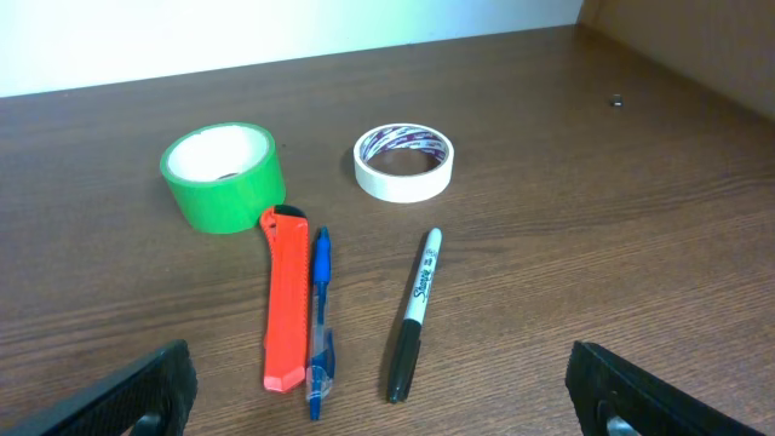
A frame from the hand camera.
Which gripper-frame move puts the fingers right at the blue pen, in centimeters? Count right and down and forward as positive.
[-3.7, 10.6, 10.1]
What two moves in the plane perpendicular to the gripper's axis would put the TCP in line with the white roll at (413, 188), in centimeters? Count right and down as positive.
[2.3, 4.6]
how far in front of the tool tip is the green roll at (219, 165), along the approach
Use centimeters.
27.9
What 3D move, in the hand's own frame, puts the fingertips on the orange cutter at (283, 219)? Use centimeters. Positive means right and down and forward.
[-7.9, 5.8, 20.6]
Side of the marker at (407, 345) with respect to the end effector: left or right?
right
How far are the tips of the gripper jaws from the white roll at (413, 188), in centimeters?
24.9
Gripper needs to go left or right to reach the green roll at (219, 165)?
left
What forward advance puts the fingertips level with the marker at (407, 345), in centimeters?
11.2
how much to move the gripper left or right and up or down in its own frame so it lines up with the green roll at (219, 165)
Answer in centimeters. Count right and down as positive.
[-15.5, 3.7]
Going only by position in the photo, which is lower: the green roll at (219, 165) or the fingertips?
the fingertips
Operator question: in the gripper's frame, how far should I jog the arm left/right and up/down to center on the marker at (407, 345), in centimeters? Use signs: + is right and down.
[1.3, 9.8]
